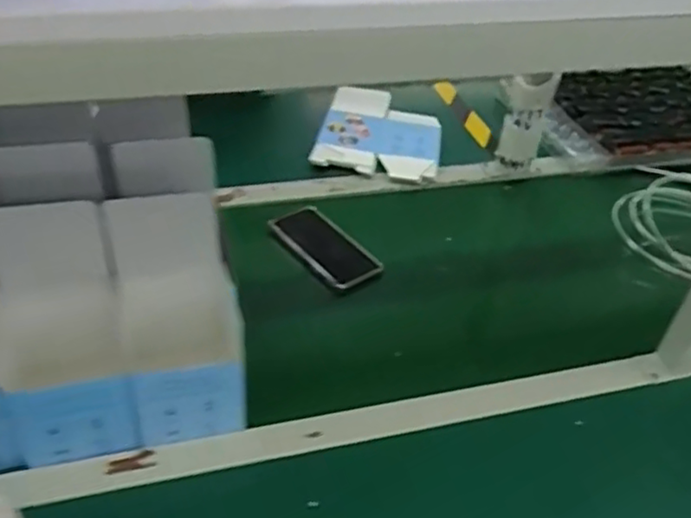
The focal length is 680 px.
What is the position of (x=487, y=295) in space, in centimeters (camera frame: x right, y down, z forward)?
(21.3, 5.5, 102.4)

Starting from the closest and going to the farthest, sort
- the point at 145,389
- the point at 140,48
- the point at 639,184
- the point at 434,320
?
the point at 140,48 < the point at 145,389 < the point at 434,320 < the point at 639,184

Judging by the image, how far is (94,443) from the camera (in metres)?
0.670

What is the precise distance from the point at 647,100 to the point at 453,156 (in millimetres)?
421

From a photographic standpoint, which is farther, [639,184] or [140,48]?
[639,184]

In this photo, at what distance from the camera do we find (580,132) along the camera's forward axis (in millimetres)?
1240

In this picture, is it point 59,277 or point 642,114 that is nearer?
point 59,277

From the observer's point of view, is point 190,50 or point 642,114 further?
point 642,114

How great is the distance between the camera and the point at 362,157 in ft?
3.660

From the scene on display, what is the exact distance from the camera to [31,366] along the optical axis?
27.08 inches

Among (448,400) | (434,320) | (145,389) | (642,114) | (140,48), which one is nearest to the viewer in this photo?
(140,48)

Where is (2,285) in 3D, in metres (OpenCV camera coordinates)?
(-0.318, 0.024, 0.634)

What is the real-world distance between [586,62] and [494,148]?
1.283 feet

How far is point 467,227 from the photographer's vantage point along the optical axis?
1.027 m

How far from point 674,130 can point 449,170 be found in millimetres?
450

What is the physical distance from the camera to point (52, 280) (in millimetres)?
644

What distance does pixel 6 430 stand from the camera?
0.626m

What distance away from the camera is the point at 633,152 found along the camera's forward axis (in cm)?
118.9

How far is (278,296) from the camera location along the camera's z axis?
3.052 ft

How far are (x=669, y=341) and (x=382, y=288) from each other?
36.3 cm

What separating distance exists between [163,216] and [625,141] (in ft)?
2.920

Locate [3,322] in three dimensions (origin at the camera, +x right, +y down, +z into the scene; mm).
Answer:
(-329, 61, 657)

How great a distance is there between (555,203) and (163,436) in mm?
712
